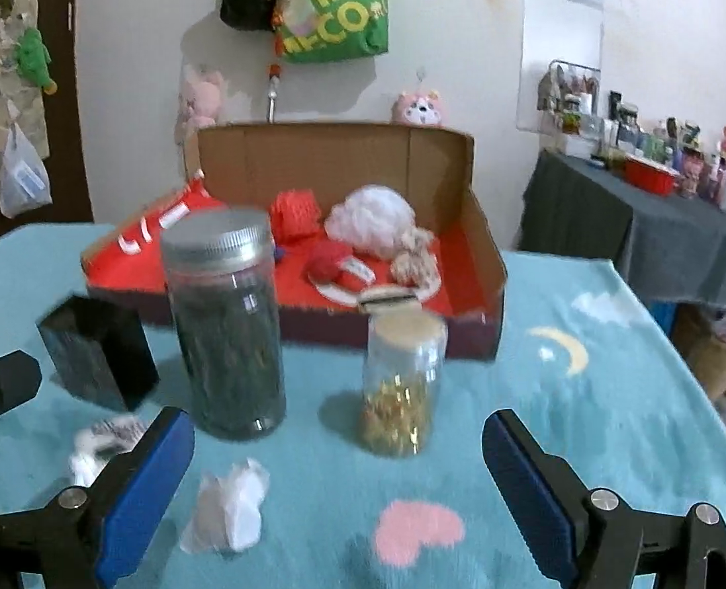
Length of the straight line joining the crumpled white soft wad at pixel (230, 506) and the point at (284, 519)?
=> 3.7 centimetres
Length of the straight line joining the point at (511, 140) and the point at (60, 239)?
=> 129.2 centimetres
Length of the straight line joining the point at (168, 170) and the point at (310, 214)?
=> 125.7 centimetres
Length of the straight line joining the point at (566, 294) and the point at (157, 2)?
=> 162.4 centimetres
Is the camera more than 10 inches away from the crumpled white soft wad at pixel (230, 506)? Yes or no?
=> no
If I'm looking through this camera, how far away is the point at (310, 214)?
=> 47.1 centimetres
